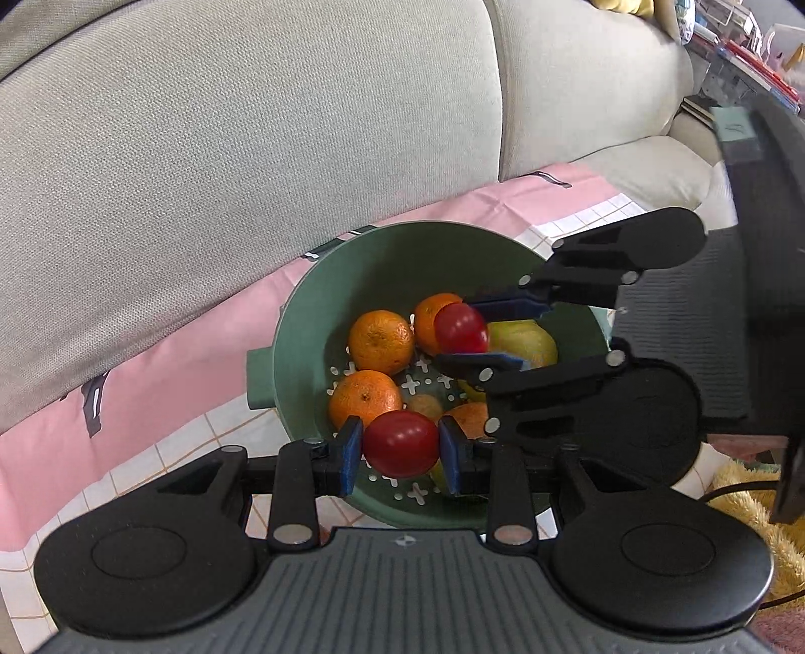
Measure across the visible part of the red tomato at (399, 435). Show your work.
Real size: about 2.7 cm
Edge pixels: (397, 410), (403, 477)
Apparent size = sqrt((403 - 397)^2 + (477 - 410)^2) = 67 px
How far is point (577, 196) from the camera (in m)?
0.429
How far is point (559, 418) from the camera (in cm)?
12.6
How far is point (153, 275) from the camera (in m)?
0.272
